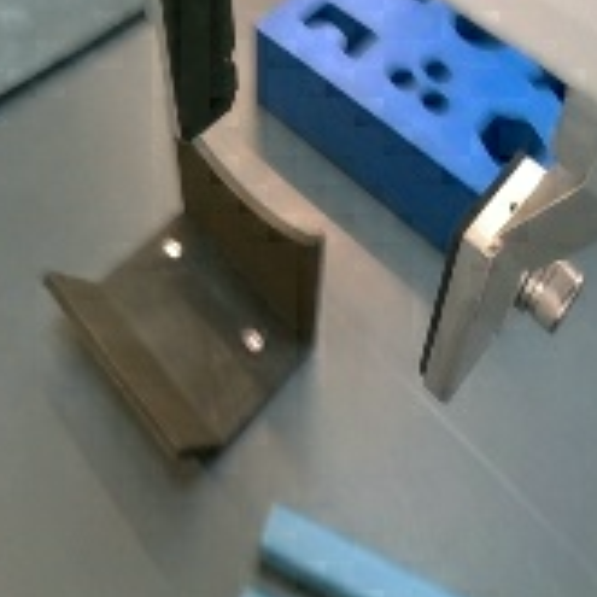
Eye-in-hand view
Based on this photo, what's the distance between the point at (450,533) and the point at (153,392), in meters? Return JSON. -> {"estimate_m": 0.166}
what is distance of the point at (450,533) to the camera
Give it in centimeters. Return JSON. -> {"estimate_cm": 29.4}
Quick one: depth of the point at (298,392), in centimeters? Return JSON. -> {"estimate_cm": 33.1}
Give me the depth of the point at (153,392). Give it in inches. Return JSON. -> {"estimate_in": 11.6}
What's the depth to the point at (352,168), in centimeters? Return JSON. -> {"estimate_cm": 41.1}
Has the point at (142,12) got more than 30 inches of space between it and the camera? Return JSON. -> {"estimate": false}
